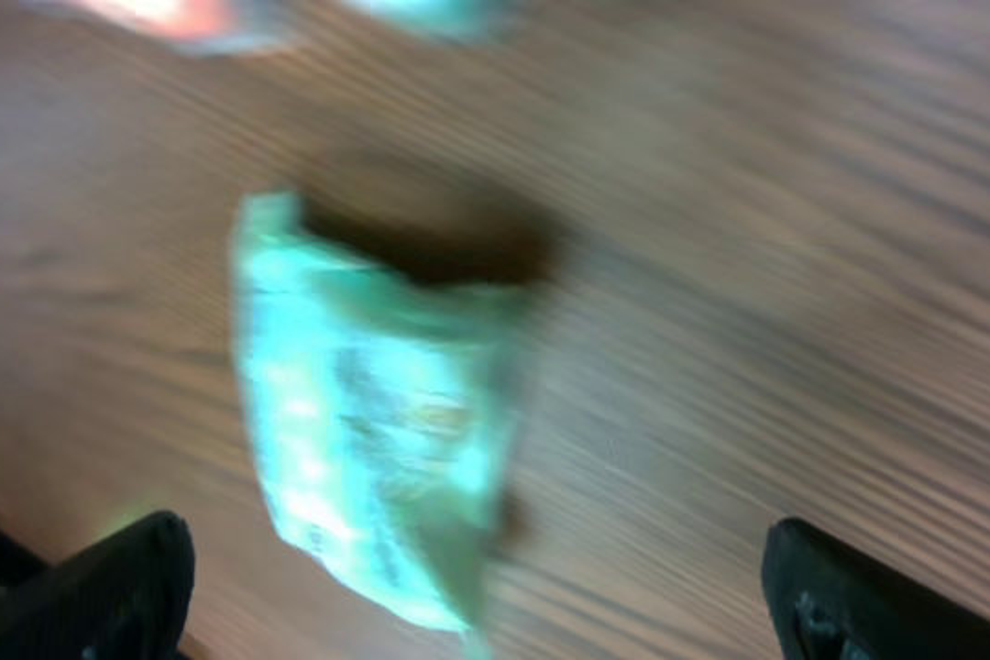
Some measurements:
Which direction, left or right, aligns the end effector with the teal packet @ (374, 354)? Left, no doubt.
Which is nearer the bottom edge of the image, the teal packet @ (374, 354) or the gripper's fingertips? The gripper's fingertips are nearer the bottom of the image than the teal packet @ (374, 354).
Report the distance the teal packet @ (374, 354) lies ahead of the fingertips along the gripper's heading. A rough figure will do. The teal packet @ (374, 354) is 2 in ahead.
